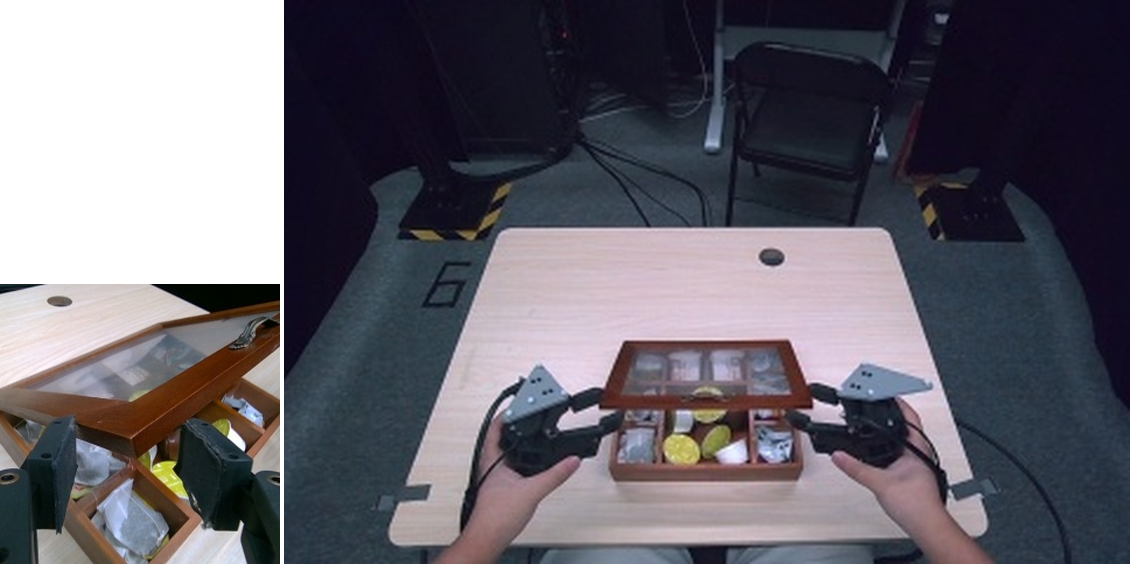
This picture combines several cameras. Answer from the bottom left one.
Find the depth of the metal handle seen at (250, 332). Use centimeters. 18.7 cm
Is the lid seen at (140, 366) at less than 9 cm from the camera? no
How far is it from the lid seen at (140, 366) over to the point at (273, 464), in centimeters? 19.9 cm
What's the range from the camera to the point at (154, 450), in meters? 0.238 m
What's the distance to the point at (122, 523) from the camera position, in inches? 7.5 in
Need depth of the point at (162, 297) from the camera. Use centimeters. 58.5 cm
